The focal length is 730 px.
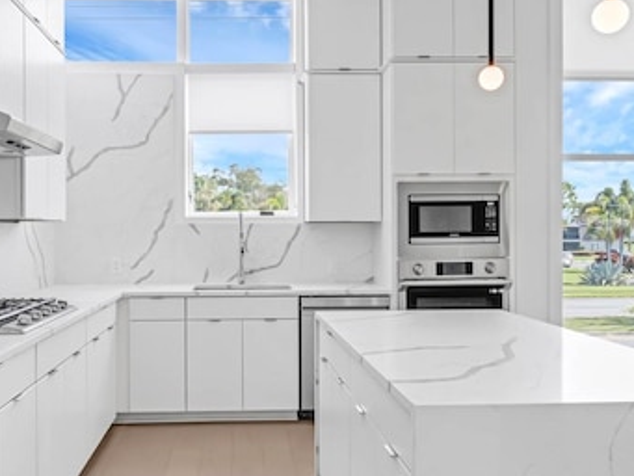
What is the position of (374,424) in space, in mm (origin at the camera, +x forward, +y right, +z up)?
(2135, 163, -542)

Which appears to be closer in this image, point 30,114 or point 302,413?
point 30,114

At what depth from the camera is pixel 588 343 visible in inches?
98.9

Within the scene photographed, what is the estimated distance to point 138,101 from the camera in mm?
5249

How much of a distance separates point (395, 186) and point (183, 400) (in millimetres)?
1968

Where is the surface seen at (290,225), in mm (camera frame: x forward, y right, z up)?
(5381, -201, 90)

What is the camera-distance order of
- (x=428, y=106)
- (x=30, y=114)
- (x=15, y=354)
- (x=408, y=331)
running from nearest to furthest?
(x=15, y=354)
(x=408, y=331)
(x=30, y=114)
(x=428, y=106)

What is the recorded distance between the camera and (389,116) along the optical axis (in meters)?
4.85

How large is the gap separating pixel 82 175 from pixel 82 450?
7.68ft

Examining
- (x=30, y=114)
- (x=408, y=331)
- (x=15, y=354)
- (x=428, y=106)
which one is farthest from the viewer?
(x=428, y=106)

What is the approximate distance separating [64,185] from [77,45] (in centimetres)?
126

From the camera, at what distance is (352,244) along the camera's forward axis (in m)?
5.43

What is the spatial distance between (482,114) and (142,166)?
2.41m

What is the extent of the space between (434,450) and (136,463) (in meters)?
2.66

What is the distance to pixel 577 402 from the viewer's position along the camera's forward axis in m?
1.73

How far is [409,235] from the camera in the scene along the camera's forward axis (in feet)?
16.2

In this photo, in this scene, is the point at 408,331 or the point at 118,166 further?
the point at 118,166

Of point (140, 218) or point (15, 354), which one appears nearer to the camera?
point (15, 354)

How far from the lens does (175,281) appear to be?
532cm

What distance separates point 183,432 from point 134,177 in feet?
6.22

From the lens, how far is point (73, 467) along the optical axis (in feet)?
10.8

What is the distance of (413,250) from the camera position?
4.96 m

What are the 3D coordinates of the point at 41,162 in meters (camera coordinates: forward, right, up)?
(4.03, -1.57, 0.43)
